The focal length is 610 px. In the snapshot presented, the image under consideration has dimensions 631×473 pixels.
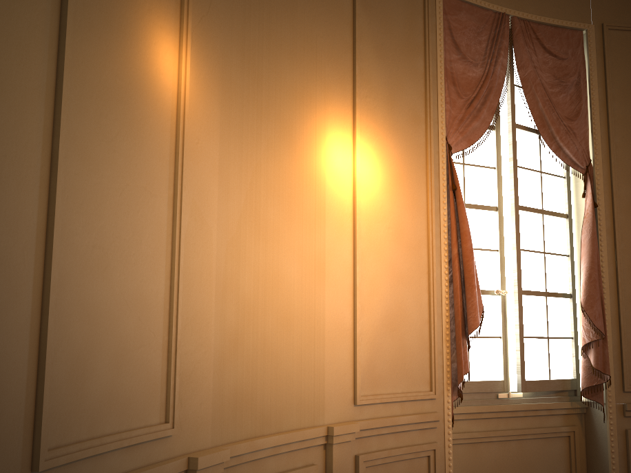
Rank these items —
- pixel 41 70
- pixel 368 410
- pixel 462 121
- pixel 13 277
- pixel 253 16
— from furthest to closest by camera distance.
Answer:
pixel 462 121 → pixel 368 410 → pixel 253 16 → pixel 41 70 → pixel 13 277

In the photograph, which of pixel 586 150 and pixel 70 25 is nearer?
pixel 70 25

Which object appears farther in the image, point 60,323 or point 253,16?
point 253,16

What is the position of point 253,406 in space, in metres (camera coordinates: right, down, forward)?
(-0.27, 0.75, 2.66)

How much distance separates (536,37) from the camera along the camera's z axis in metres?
4.63

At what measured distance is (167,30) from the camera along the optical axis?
2.32 meters

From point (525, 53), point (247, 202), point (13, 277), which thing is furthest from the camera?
point (525, 53)

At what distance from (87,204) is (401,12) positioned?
2.85m

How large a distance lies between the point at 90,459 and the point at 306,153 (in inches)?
74.7

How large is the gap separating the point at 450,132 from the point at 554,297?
1479 millimetres

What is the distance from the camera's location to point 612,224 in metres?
4.46

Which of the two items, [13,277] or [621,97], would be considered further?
[621,97]

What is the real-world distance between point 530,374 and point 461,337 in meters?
0.80

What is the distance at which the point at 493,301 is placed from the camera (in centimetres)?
433

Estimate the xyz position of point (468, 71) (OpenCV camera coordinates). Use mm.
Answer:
(1055, -1139, 4241)

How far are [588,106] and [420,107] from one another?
1584 millimetres

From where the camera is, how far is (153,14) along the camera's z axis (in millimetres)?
2249

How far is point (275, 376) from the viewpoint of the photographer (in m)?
2.82

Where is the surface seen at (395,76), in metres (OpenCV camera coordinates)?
(0.51, -1.00, 3.89)

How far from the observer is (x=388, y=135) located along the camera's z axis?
377cm

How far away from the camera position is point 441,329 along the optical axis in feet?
12.5

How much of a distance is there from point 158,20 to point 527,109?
10.5 ft

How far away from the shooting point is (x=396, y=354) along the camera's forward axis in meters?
3.56
